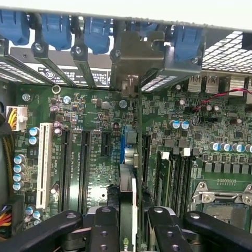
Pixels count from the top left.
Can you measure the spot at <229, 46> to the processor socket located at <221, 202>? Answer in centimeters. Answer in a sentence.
The spot at <229, 46> and the processor socket located at <221, 202> sit about 17.4 centimeters from each other.

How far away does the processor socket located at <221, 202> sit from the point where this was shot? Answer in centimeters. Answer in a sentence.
In camera coordinates, the processor socket located at <221, 202> has a depth of 23.1 centimeters.

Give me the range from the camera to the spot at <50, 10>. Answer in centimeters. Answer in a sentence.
The depth of the spot at <50, 10> is 6.5 centimeters.

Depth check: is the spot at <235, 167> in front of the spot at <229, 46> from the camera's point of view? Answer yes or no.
No

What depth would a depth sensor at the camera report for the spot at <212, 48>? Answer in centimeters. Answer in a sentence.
The z-distance from the camera to the spot at <212, 48> is 13.3 centimeters.

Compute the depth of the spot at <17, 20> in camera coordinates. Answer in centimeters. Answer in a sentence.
The spot at <17, 20> sits 8.8 centimeters from the camera.

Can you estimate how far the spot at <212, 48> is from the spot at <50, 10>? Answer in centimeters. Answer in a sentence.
The real-world distance between the spot at <50, 10> and the spot at <212, 48> is approximately 10.5 centimeters.

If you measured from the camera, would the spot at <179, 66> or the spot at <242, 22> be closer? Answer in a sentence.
Looking at the spot at <179, 66> and the spot at <242, 22>, the camera sits closer to the spot at <242, 22>.

